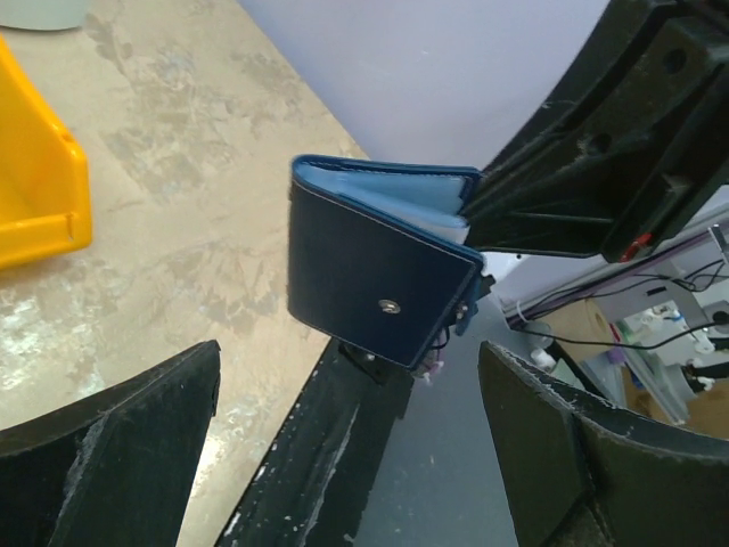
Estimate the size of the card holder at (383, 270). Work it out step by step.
Actual span ≈ 7.7 cm
Edges: (289, 256), (479, 272)
Apparent span = √((479 − 289)² + (272 − 256)²) = 191 px
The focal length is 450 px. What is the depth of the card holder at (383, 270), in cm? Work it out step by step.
Distance from the camera = focal length × actual span / apparent span = 450 × 7.7 / 191 = 18.1 cm
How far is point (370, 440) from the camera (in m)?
0.46
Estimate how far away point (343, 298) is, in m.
0.20
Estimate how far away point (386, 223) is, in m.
0.16
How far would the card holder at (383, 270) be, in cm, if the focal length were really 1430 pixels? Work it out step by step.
Distance from the camera = focal length × actual span / apparent span = 1430 × 7.7 / 191 = 57.6 cm
